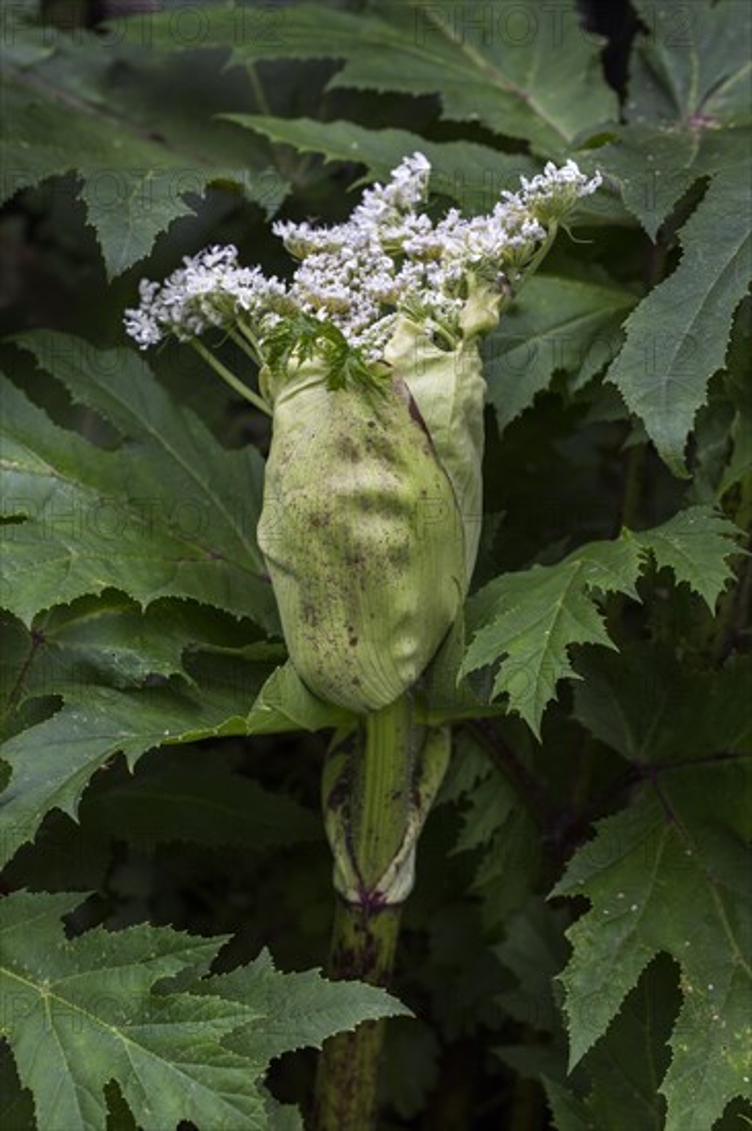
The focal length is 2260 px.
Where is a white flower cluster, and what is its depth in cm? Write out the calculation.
Location: (364, 266)
Edge pixels: (126, 323), (598, 184)
Apparent size = √((598 − 126)² + (323 − 184)²) = 492 px
Actual size ≈ 18.5 cm
Depth = focal length × actual size / apparent size = 2260 × 18.5 / 492 = 85.0 cm
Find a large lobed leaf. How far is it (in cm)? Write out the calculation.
Location: (572, 607)
Edge pixels: (463, 671), (726, 521)
Apparent size = √((726 − 463)² + (671 − 521)²) = 303 px
Actual size ≈ 10.9 cm
Depth = focal length × actual size / apparent size = 2260 × 10.9 / 303 = 81.3 cm
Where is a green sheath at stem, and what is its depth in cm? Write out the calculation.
Location: (381, 792)
Edge pixels: (366, 895), (401, 696)
Apparent size = √((401 − 366)² + (895 − 696)²) = 202 px
Actual size ≈ 7.8 cm
Depth = focal length × actual size / apparent size = 2260 × 7.8 / 202 = 87.3 cm
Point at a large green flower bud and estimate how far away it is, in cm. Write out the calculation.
Location: (358, 535)
Edge pixels: (317, 362), (379, 708)
Apparent size = √((379 − 317)² + (708 − 362)²) = 352 px
Actual size ≈ 12.7 cm
Depth = focal length × actual size / apparent size = 2260 × 12.7 / 352 = 81.5 cm
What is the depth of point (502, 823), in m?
0.970
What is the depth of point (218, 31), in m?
1.077
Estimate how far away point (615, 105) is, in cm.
107.1
